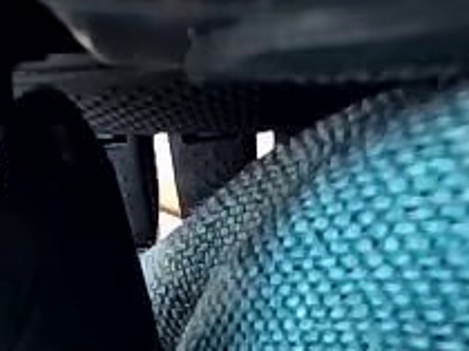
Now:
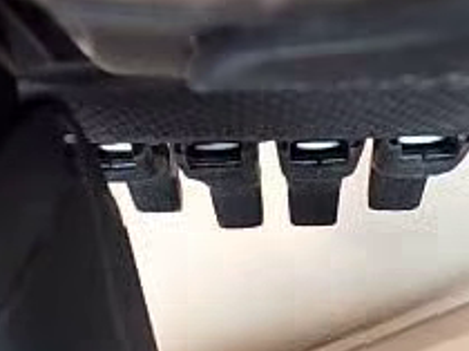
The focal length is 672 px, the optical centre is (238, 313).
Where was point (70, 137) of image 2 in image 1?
on the gripper
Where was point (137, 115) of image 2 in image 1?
on the gripper
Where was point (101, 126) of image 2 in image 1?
on the gripper
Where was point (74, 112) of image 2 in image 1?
on the gripper
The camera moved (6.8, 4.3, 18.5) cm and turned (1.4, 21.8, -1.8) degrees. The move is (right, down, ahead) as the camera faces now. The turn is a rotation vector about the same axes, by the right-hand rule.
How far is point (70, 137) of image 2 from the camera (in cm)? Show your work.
Match in image 1: it moves with the camera, so can't triangulate
Depth by eye ≈ 6.3 cm
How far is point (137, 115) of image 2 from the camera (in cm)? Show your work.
Match in image 1: it moves with the camera, so can't triangulate
Depth by eye ≈ 7.4 cm
